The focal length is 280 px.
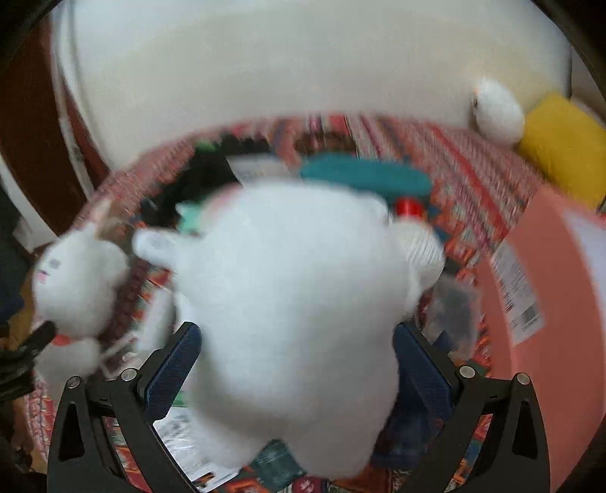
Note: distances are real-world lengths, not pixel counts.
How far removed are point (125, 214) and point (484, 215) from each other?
1.906ft

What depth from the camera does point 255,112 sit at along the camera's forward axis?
19.97 inches

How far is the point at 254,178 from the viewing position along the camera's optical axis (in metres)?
0.29

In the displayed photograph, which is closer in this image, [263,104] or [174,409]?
[174,409]

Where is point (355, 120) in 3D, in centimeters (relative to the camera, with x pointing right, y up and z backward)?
(12.2, 29.3, -43.2)

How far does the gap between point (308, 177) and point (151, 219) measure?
0.23 metres

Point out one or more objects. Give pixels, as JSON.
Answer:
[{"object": "pink container", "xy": [549, 303]}]

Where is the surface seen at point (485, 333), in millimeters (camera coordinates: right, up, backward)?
(192, -77, -176)

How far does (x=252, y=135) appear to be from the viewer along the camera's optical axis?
42.3 cm

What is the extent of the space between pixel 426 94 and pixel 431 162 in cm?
28.4

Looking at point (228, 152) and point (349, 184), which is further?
point (228, 152)

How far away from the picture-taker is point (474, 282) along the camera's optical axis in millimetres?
208

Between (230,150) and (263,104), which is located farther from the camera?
(263,104)

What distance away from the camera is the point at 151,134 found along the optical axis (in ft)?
1.75

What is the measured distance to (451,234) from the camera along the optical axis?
0.24 m

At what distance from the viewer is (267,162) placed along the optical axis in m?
0.32

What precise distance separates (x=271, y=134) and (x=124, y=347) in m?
0.43

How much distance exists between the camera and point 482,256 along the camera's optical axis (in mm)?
223
